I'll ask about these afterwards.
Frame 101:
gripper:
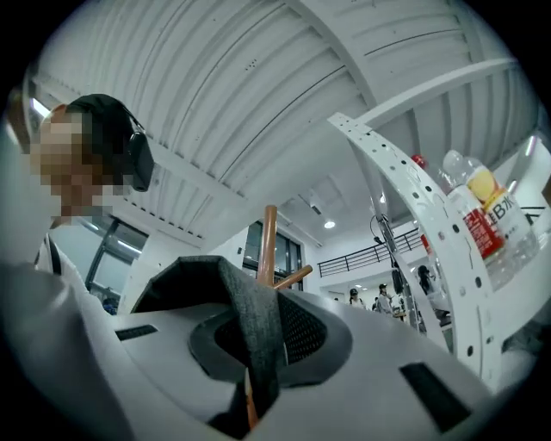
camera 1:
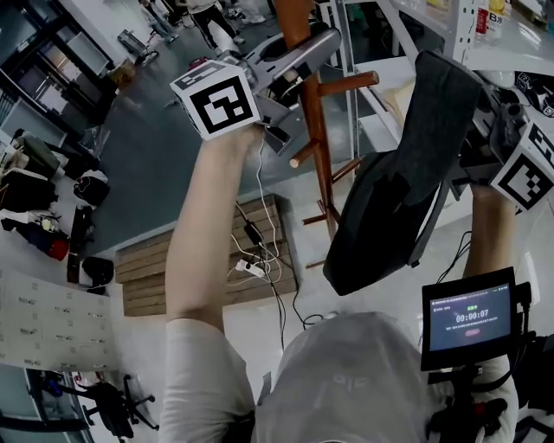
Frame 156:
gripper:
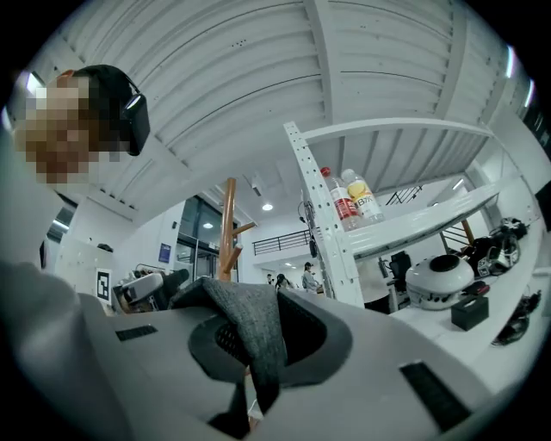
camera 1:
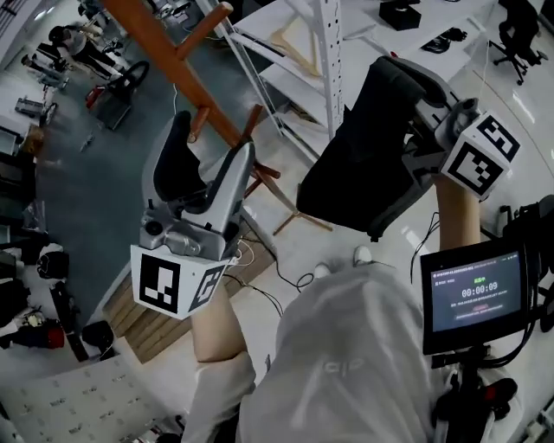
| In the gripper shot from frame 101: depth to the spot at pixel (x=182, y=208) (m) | 2.03 |
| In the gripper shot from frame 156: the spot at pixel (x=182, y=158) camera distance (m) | 1.36 |
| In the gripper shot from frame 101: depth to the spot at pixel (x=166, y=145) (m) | 1.14 |
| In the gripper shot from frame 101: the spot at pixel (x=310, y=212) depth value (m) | 5.25 |
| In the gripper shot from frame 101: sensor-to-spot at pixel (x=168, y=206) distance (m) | 2.00 |
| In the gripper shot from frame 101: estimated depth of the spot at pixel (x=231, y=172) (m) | 1.53 |
